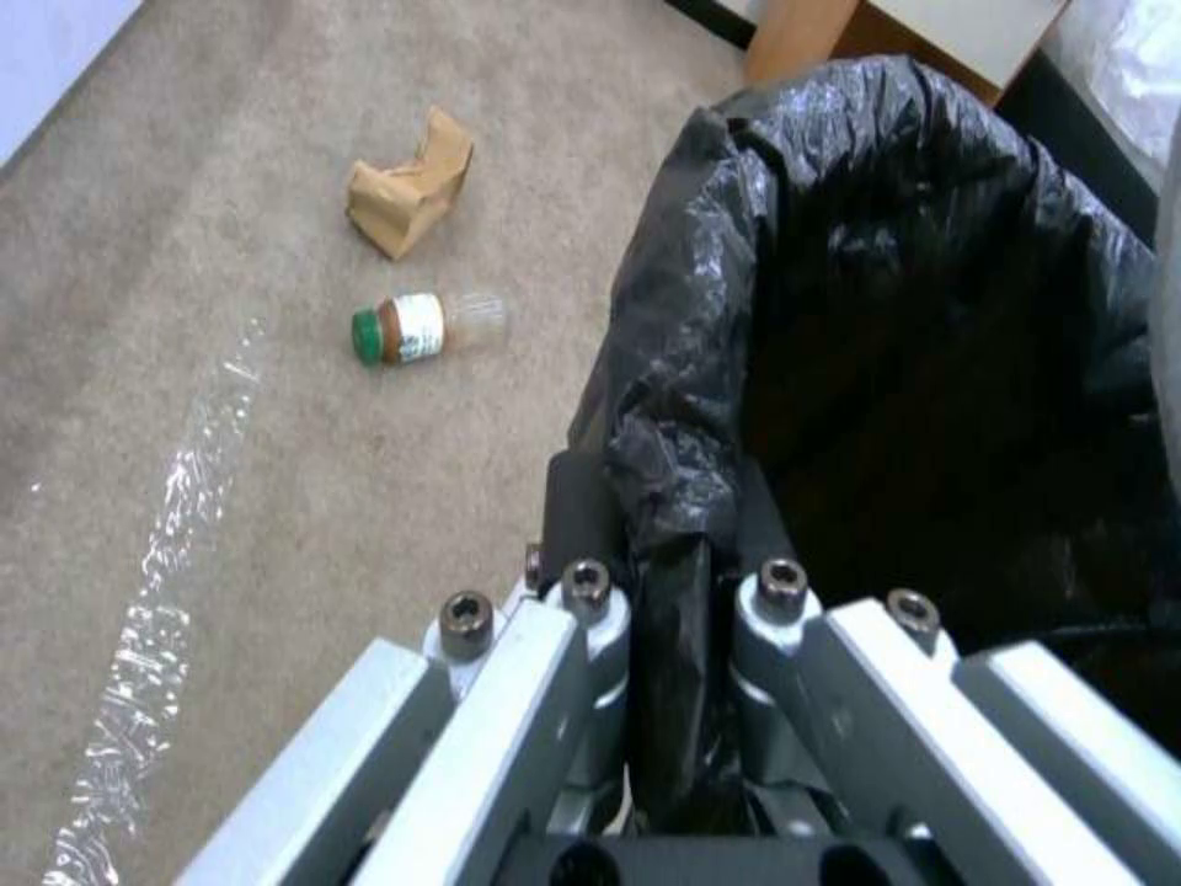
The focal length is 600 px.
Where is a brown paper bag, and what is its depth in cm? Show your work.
Location: (395, 204)
Edges: (360, 229), (460, 126)
Span in the image = √((460 − 360)² + (229 − 126)²) = 144 px
True span ≈ 16.2 cm
Depth = focal length × true span ÷ span in the image = 600 × 16.2 ÷ 144 = 67.5 cm
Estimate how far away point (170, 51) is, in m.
0.726
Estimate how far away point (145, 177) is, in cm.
63.4
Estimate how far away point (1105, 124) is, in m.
1.153
